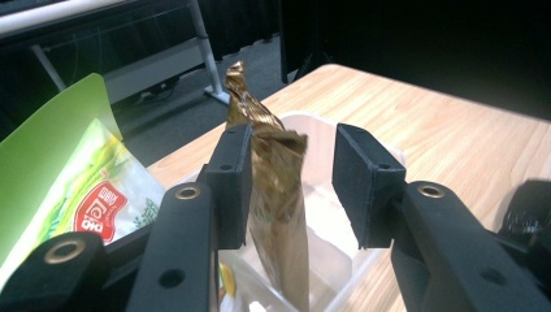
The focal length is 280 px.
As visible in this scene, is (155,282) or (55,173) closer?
(155,282)

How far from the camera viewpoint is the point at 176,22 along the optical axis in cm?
181.9

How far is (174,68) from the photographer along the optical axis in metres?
1.617

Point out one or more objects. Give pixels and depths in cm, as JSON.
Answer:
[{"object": "gold foil packet", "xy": [276, 195], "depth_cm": 12.8}]

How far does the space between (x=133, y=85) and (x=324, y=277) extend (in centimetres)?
157.5

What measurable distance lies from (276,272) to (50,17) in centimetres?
99.7

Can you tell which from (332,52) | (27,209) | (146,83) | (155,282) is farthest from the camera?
(146,83)

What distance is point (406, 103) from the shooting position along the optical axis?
1.428ft

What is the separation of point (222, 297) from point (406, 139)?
299 millimetres

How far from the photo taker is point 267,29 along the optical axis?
2.458 m

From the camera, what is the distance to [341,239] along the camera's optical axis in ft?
0.902

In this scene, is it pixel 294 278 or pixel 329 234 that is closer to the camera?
pixel 294 278

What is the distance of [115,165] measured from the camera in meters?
0.167

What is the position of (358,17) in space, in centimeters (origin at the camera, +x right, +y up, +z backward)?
(35.1, 57.7, -117.1)

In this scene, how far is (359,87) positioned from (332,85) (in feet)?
0.158

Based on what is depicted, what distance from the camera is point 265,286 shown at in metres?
0.186

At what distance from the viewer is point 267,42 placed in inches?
98.30

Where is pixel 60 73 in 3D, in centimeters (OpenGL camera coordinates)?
(-109.4, 42.0, -142.7)
